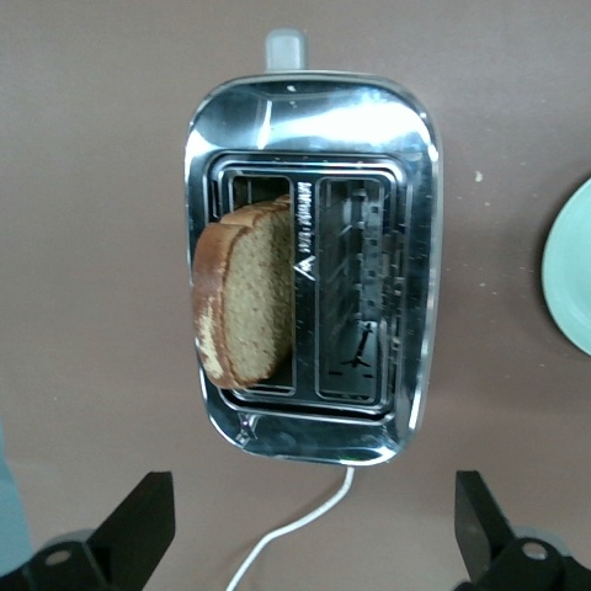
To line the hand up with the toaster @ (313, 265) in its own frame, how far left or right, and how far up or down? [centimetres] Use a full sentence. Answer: In the gripper frame, pointing the fingers straight at the toaster @ (313, 265) calls for a shift of 1.0 centimetres left and 7.2 centimetres up.
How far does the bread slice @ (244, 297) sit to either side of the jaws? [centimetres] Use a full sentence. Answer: The off-center distance of the bread slice @ (244, 297) from the gripper centerline is 4.8 centimetres left.
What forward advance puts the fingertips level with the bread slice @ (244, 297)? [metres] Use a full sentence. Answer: Along where the gripper points, the separation between its tips and the bread slice @ (244, 297) is 0.111 metres.
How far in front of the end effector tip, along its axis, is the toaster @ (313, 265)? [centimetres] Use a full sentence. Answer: The forward offset of the toaster @ (313, 265) from the gripper's fingertips along the approach axis is 12.8 centimetres.
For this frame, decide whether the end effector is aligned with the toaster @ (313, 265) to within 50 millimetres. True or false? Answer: false
